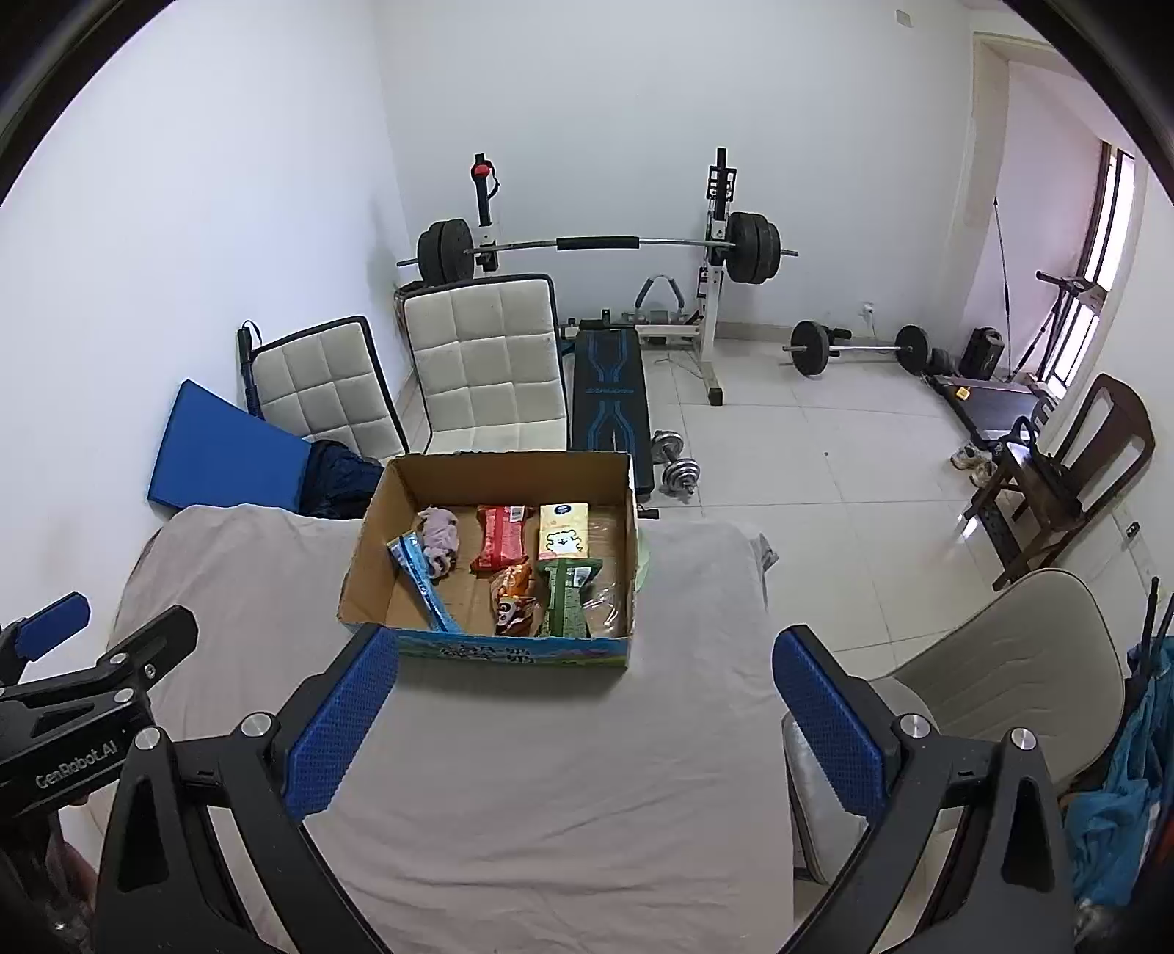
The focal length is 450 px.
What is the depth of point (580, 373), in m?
1.697
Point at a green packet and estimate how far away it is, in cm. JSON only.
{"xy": [567, 595], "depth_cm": 46.8}
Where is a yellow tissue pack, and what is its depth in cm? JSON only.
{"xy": [563, 531], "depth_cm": 53.1}
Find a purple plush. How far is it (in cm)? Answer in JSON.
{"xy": [439, 540], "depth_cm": 53.6}
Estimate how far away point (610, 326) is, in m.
1.883
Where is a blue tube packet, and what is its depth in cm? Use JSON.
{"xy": [426, 584], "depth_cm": 50.1}
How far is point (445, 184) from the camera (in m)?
1.545
